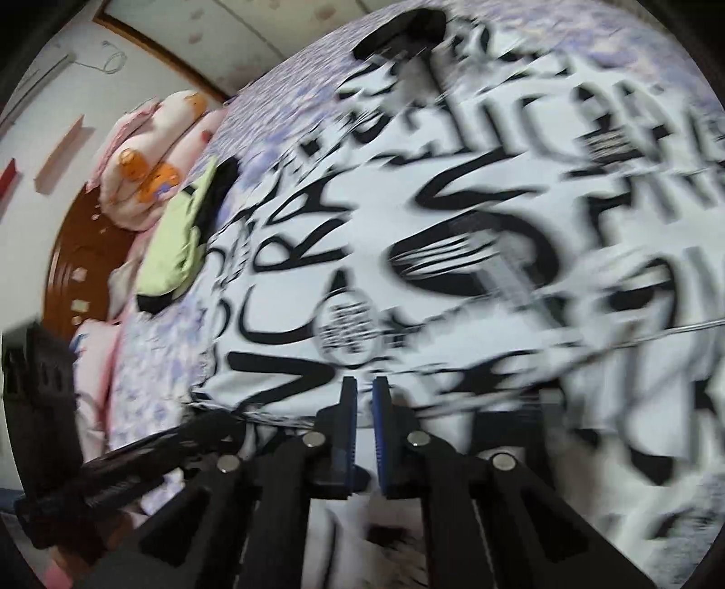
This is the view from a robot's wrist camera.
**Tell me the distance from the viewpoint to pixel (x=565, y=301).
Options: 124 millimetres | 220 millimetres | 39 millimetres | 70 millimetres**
124 millimetres

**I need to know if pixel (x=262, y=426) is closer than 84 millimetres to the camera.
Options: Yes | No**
No

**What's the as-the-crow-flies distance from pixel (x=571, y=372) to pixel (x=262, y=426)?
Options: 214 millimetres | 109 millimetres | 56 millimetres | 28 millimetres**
214 millimetres

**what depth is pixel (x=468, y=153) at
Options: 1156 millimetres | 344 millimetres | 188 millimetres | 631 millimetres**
188 millimetres

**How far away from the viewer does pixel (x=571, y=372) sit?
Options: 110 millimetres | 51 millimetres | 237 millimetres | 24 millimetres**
110 millimetres

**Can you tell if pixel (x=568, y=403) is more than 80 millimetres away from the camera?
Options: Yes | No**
Yes

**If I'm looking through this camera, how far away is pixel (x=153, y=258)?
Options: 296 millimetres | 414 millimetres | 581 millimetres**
414 millimetres

